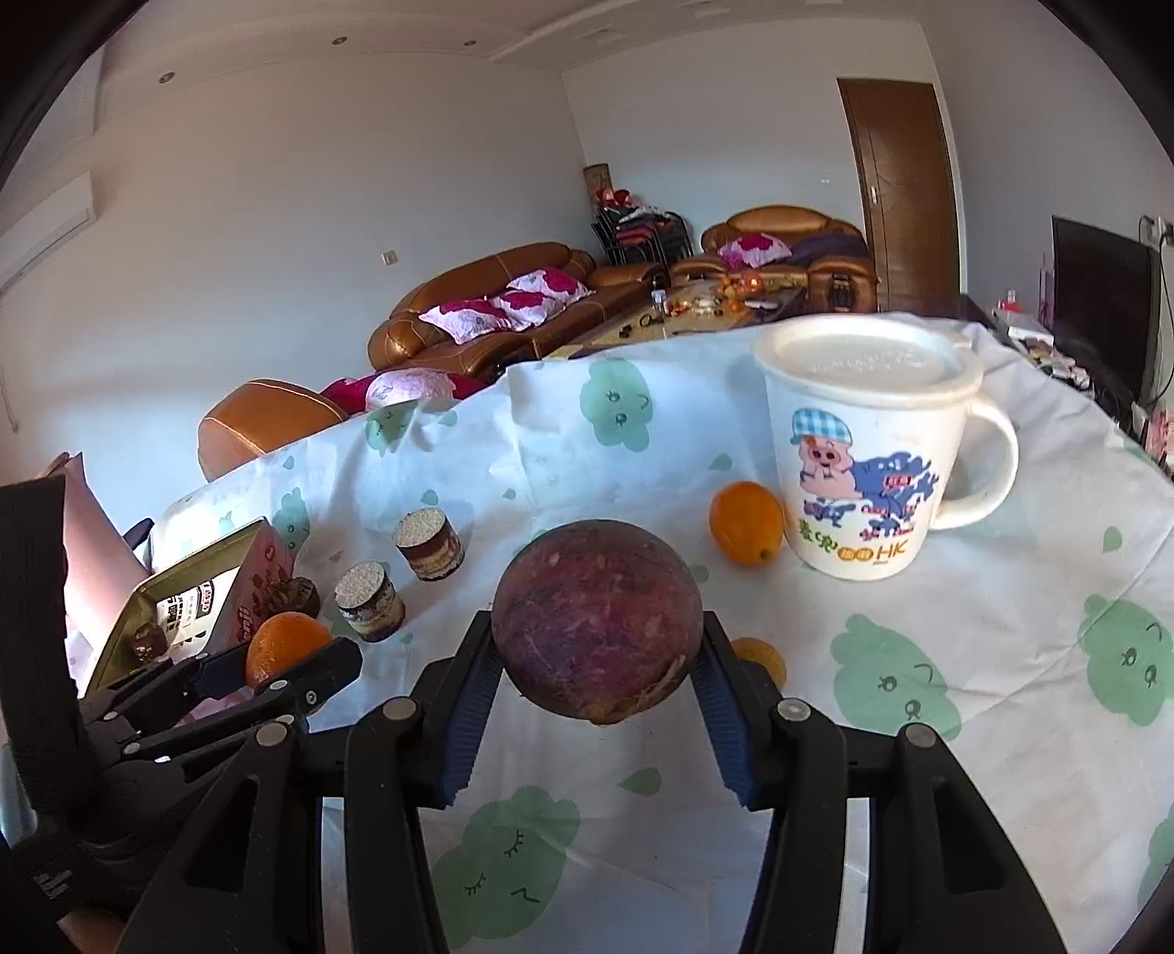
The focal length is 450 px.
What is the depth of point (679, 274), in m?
3.068
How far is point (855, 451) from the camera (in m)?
0.138
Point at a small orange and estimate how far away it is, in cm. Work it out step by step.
Pixel: (743, 511)
Endpoints: (746, 481), (746, 565)
Size in the image = 565 − 481 = 84 px
Physical size ≈ 3.8 cm
Depth = focal length × physical size / size in the image = 450 × 3.8 / 84 = 20.4 cm
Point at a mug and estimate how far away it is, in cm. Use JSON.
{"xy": [870, 402], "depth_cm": 12.1}
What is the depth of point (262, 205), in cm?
158.9
